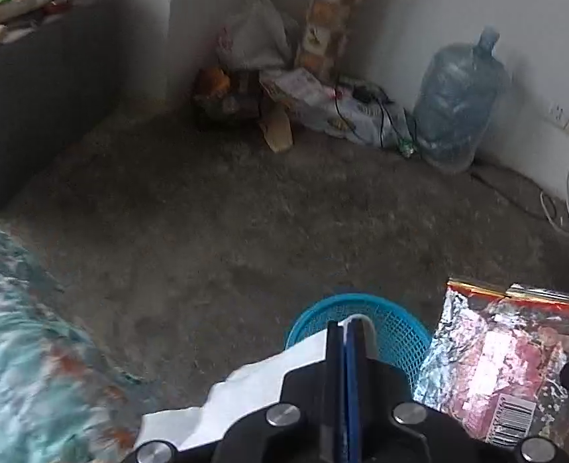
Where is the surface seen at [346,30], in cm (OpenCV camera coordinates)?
(19.3, -67.9, 124.4)

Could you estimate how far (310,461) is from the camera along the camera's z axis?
72mm

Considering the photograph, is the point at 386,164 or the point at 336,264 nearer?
the point at 336,264

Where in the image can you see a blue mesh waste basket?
[389, 321]

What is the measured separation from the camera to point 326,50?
1279mm

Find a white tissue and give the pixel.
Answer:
(230, 397)

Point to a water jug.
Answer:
(453, 103)

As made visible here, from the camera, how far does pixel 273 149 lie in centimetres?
121.2

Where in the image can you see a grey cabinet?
[5, 103]

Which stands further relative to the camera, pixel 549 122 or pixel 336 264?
pixel 549 122

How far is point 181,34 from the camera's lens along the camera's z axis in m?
1.117

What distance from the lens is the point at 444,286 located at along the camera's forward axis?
0.987m

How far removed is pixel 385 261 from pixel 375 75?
81.8 centimetres

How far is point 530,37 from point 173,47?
3.830 ft

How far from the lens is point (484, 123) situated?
3.865 feet

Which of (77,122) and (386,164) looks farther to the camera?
(386,164)

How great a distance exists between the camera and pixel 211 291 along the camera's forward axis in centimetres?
88.3

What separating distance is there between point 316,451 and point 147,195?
1.026m

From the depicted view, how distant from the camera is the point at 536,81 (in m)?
1.158

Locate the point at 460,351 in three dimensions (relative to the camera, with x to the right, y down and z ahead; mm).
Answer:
(124, 87, 264)

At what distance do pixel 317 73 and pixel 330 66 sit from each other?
0.053 meters
